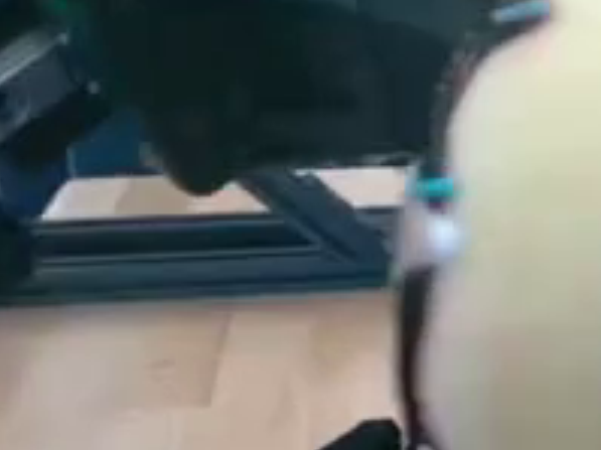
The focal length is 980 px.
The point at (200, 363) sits 52.0 centimeters from the camera.
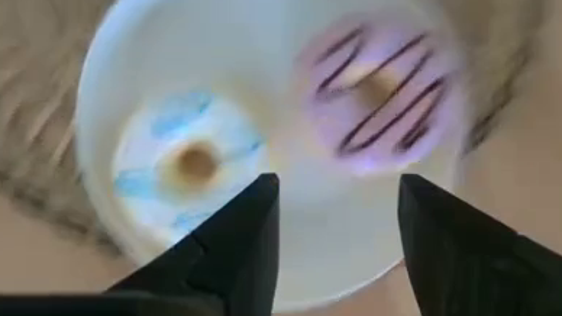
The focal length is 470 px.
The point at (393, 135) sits 22.9 centimeters from the camera.
